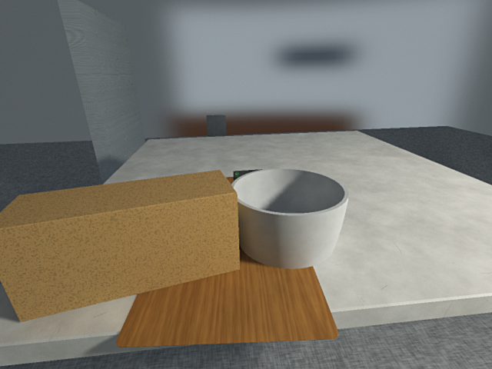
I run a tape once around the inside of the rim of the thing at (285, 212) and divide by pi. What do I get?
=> 15 centimetres.
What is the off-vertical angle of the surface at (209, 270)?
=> 0 degrees.
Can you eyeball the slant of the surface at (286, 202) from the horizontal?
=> 81 degrees.
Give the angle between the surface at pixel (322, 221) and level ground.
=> 88 degrees.
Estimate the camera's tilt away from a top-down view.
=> 67 degrees.
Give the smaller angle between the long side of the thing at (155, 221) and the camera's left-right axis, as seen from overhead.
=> 18 degrees.
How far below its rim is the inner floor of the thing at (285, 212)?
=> 7 centimetres.
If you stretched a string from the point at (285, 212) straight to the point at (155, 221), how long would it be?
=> 24 centimetres.
